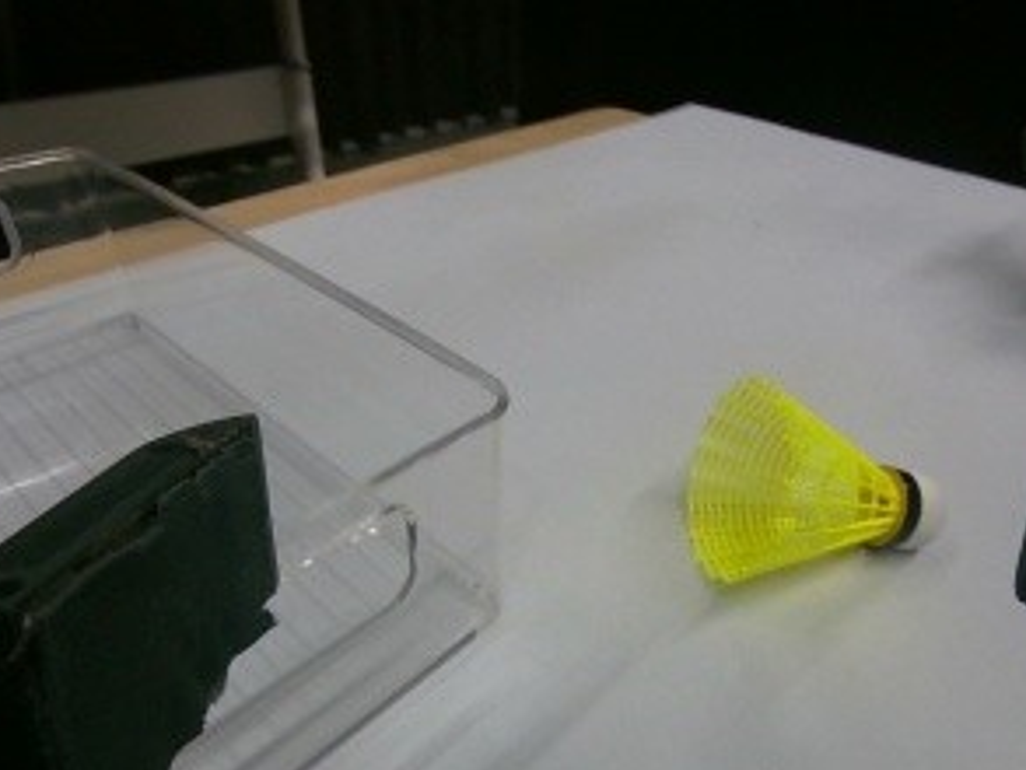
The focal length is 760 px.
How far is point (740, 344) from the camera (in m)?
0.368
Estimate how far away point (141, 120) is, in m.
1.428
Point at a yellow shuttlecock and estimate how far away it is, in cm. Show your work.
Position in the image: (849, 495)
Endpoints: (792, 399), (822, 553)
Apparent size = sqrt((822 - 792)**2 + (553 - 399)**2) = 157 px
Physical size ~ 4.9 cm
Distance = focal length * physical size / apparent size = 760 * 4.9 / 157 = 23.7 cm
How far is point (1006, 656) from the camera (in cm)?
22.7
